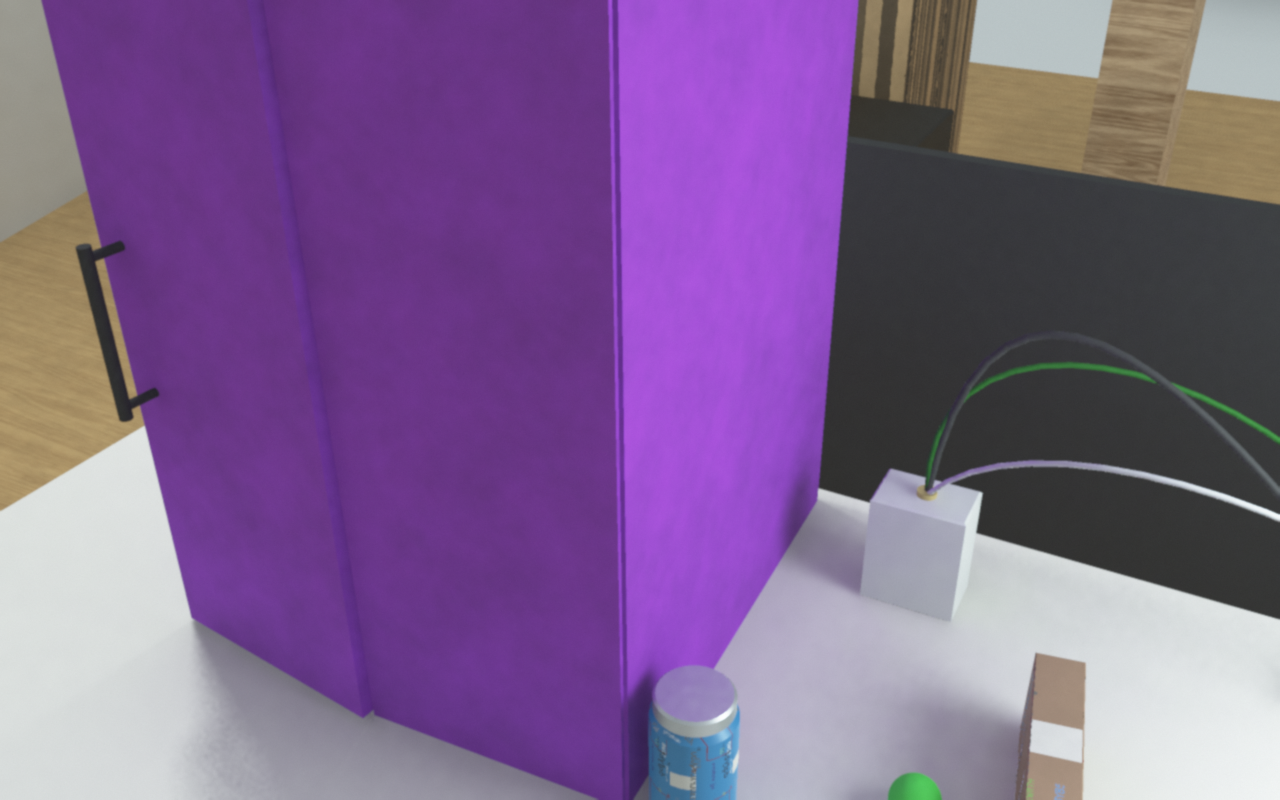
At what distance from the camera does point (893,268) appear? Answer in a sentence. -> The camera is separated from point (893,268) by 1446 millimetres.
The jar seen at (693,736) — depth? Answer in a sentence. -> The estimated depth of the jar seen at (693,736) from the camera is 869 millimetres.
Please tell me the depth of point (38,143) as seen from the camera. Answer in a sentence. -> Relative to the camera, point (38,143) sits at a depth of 3765 millimetres.
